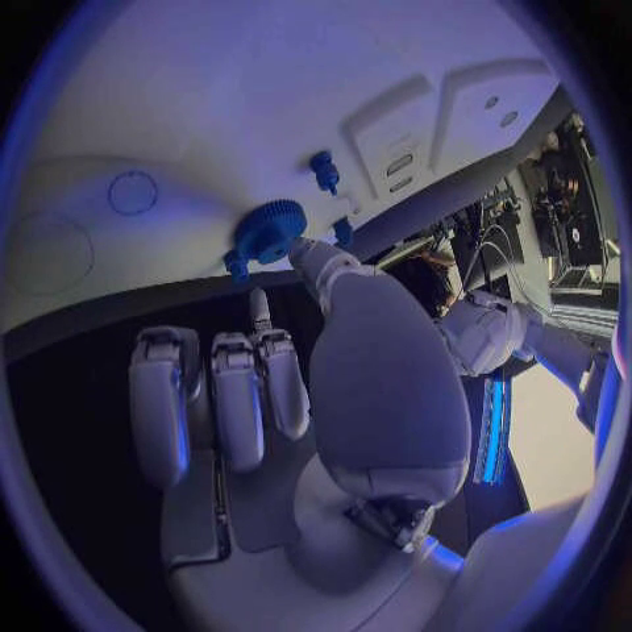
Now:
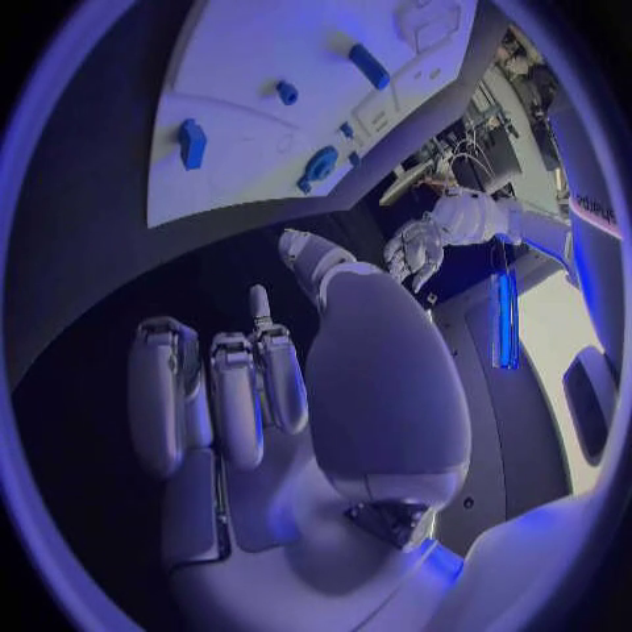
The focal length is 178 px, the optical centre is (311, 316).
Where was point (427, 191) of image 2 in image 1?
[423, 266]
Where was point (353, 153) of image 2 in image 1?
[342, 220]
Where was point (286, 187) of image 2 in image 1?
[203, 267]
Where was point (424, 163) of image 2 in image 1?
[424, 239]
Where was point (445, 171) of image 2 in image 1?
[446, 250]
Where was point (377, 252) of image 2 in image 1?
hidden
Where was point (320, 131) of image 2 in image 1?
[247, 163]
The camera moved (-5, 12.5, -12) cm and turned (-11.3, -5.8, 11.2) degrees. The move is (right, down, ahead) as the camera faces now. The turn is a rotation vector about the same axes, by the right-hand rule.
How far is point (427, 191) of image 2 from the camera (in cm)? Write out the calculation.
Match in image 1: (423, 266)
Lens distortion: too large to triangulate
Estimated depth: about 173.6 cm
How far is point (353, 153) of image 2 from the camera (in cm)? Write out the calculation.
Match in image 1: (342, 220)
Lens distortion: too large to triangulate
Estimated depth: about 28.7 cm
